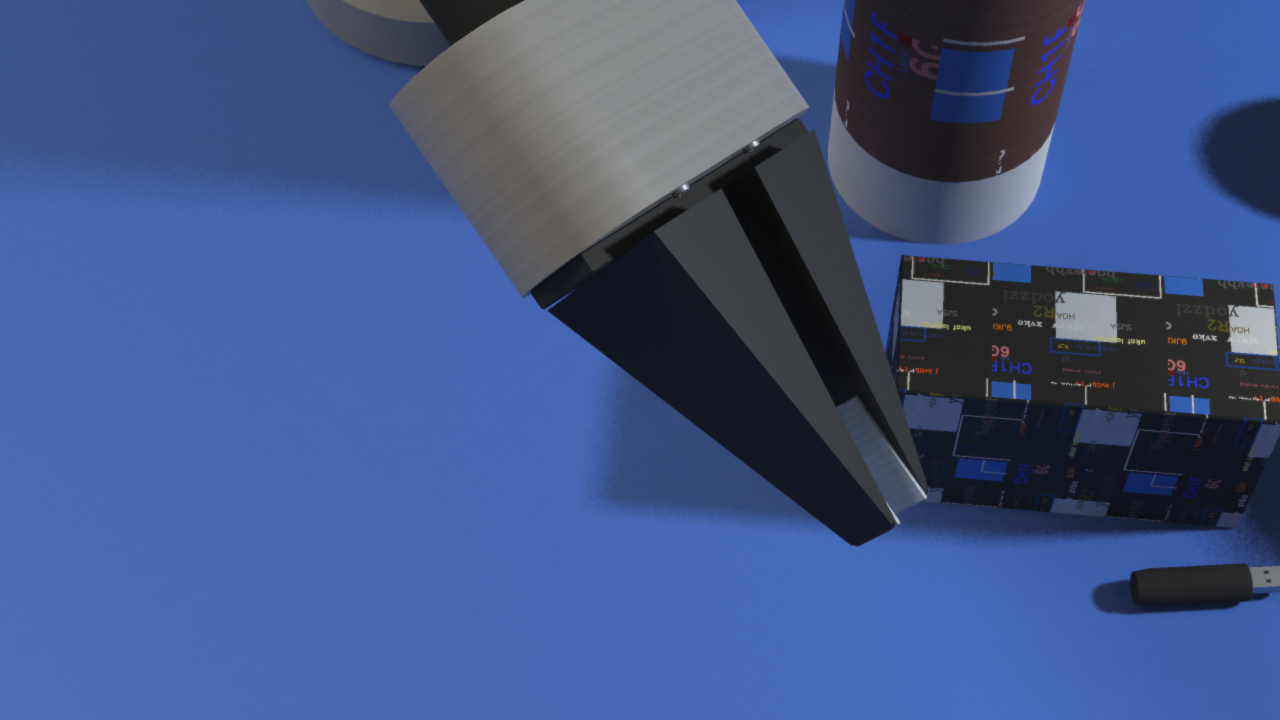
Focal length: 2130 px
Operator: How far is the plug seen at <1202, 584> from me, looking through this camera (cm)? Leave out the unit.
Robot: 75.2
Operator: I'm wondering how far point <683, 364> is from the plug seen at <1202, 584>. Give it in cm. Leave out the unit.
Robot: 28.3
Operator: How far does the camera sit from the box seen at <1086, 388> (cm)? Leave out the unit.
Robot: 72.6
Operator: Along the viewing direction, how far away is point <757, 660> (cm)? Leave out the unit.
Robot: 75.0
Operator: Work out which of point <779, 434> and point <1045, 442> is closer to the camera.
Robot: point <779, 434>
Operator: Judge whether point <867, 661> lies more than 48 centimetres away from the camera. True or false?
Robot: true
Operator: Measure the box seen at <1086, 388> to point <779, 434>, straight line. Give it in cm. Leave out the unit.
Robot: 20.4
